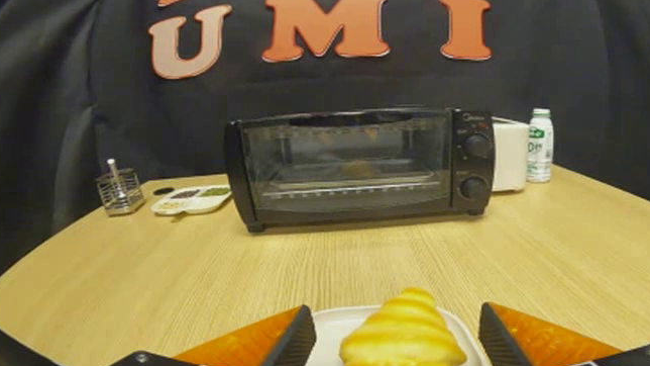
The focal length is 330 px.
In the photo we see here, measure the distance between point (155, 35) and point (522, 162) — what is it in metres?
1.15

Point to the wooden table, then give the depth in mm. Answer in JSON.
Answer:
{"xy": [166, 275], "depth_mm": 368}

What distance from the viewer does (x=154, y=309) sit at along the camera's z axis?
29.1 centimetres

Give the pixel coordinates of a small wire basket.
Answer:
[119,191]

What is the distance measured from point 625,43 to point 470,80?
64.1 centimetres

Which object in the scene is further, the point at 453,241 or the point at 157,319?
the point at 453,241

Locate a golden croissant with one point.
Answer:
[399, 351]

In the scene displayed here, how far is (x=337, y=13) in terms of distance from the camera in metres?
0.85

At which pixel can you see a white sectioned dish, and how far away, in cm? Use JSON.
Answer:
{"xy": [192, 199], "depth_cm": 67.0}

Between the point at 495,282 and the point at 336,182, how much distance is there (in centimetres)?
26.4

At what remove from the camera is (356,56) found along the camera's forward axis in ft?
2.92

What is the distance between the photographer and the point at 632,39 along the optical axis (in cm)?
63.8

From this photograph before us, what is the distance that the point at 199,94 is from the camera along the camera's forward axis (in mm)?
970

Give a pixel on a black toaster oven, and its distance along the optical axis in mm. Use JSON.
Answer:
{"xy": [360, 168], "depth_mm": 464}

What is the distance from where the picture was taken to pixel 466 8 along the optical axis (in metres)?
0.79

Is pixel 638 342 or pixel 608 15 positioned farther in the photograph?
pixel 608 15

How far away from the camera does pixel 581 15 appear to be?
72.6 cm

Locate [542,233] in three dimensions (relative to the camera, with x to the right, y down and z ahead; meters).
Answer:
(0.310, 0.082, 0.396)

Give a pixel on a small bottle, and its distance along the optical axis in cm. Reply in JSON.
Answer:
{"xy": [540, 145], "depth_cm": 56.6}

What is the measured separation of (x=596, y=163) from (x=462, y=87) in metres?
0.60

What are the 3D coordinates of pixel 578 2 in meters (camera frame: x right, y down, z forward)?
(0.813, -0.754, 0.711)

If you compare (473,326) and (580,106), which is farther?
(580,106)

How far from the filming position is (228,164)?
1.432 ft
